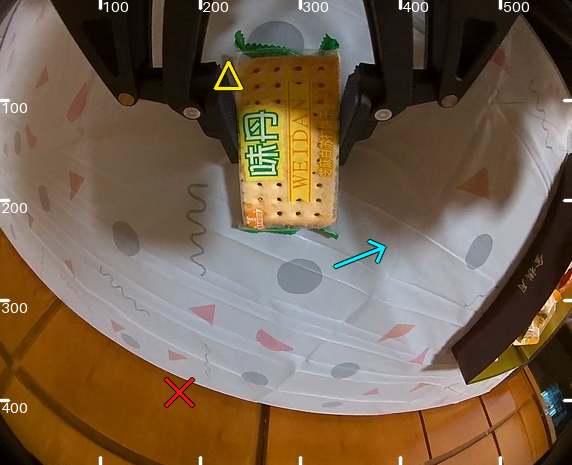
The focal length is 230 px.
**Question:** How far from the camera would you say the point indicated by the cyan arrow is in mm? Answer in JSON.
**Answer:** {"answer_mm": 139}

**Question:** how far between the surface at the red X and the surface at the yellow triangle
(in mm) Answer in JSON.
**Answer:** {"answer_mm": 374}

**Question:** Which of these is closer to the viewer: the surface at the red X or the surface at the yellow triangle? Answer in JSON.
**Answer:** {"answer": "surface at the yellow triangle"}

